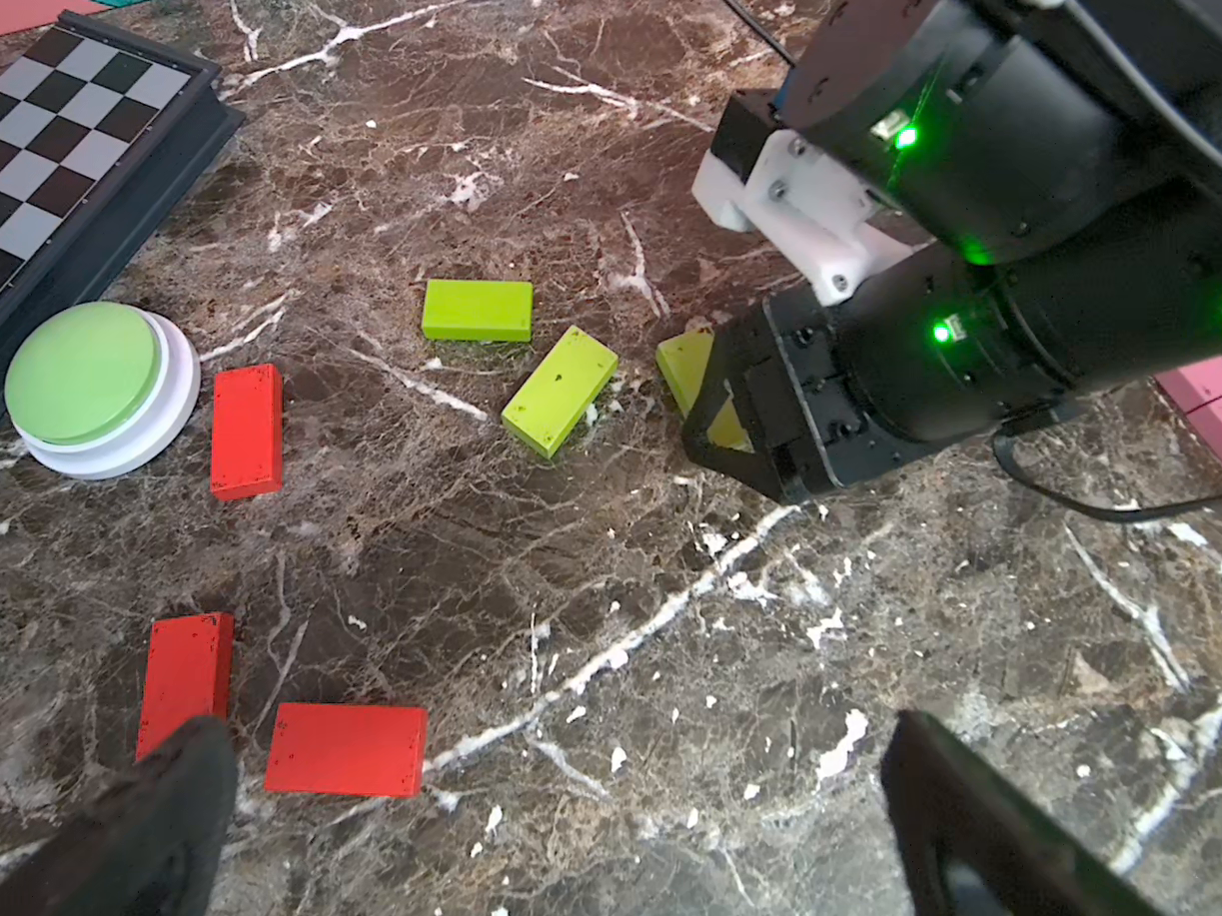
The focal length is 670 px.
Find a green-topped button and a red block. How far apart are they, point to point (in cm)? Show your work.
Green-topped button: at (84, 372), depth: about 32.4 cm
Red block: at (248, 431), depth: about 33.0 cm
Gap in the image plane: about 8.1 cm
Depth gap = 33.0 - 32.4 = 0.6 cm
Total distance = sqrt(gap in the image plane^2 + depth gap^2) = sqrt(8.1^2 + 0.6^2) = 8.1 cm
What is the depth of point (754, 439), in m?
0.242
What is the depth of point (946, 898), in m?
0.083
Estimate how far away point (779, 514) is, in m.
0.321
